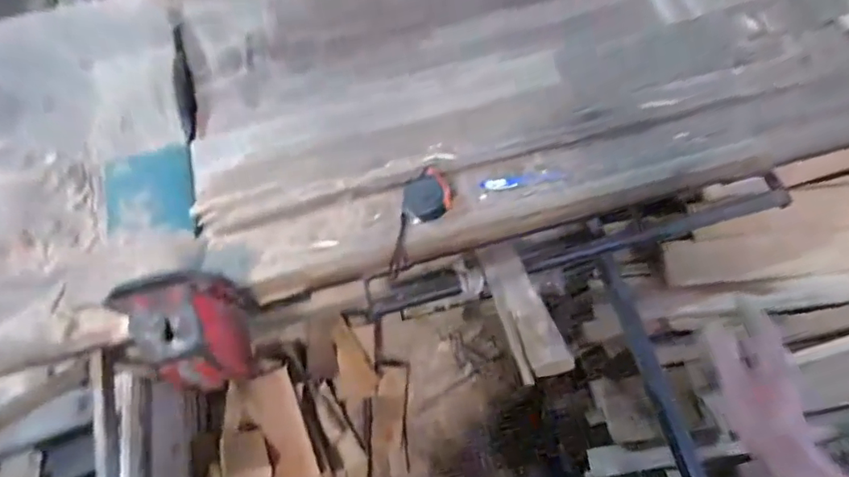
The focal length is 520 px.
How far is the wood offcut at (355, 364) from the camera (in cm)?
133.6
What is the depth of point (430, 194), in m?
0.742
